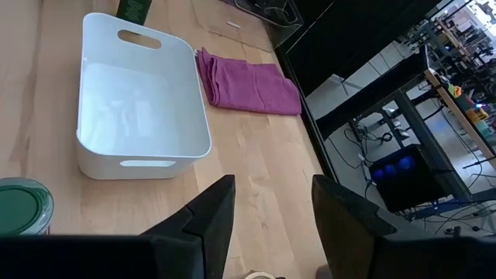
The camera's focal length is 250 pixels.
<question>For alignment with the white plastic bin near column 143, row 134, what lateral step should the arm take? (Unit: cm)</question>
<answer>15.7 cm to the left</answer>
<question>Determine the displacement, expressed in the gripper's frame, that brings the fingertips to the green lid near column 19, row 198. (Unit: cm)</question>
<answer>15.8 cm to the left, 3.6 cm down, 4.1 cm forward</answer>
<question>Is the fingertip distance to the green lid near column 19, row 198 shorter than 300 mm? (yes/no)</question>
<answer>Yes</answer>
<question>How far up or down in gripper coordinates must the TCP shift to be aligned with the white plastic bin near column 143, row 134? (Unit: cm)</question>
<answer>5.9 cm down</answer>
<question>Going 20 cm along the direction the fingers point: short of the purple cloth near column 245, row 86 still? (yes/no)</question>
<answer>Yes</answer>
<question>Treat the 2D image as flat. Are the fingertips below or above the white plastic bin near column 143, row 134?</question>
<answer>Below</answer>
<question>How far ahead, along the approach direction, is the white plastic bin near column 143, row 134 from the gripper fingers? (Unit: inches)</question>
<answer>~9.2 in</answer>
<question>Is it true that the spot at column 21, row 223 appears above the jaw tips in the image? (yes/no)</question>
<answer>No</answer>
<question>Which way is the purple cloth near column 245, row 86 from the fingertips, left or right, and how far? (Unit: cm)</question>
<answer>1.8 cm to the left</answer>
